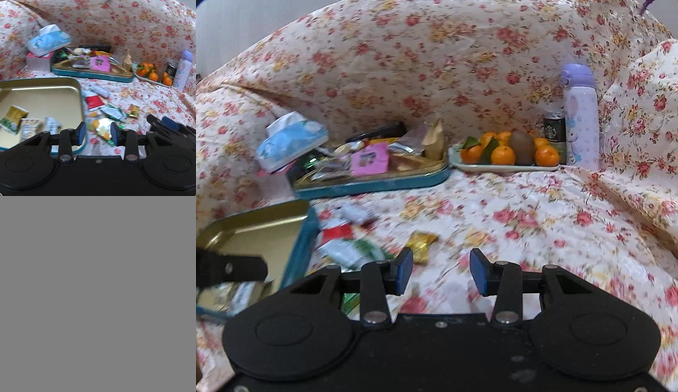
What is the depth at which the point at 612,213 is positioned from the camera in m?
0.236

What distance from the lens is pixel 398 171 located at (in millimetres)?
348

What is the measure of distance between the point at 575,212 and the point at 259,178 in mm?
568

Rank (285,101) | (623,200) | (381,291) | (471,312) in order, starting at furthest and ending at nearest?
1. (285,101)
2. (623,200)
3. (471,312)
4. (381,291)

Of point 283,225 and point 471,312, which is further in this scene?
point 283,225

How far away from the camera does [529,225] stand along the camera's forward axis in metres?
0.246

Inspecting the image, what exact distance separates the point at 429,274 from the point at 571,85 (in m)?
0.358

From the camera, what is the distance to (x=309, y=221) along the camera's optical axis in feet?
0.825

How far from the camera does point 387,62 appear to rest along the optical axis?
371 mm

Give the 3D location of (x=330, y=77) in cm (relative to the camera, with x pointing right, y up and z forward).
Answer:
(-23.8, 25.4, 38.3)

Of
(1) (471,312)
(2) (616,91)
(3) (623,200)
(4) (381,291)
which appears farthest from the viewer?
(2) (616,91)

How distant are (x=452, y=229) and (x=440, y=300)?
0.097 meters

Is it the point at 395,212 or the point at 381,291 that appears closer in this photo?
the point at 381,291

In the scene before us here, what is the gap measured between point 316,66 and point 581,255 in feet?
1.839

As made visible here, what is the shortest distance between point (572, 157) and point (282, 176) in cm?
53.7

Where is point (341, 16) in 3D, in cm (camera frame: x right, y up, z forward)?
(-21.0, 37.6, 31.5)

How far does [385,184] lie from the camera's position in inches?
13.47

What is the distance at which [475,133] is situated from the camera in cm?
47.9

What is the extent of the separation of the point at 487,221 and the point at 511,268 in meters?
0.177

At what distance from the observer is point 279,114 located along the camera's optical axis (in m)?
0.424

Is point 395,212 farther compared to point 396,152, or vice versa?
point 396,152

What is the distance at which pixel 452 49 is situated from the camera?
348 millimetres

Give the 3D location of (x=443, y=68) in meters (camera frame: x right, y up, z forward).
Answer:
(0.000, 0.245, 0.377)
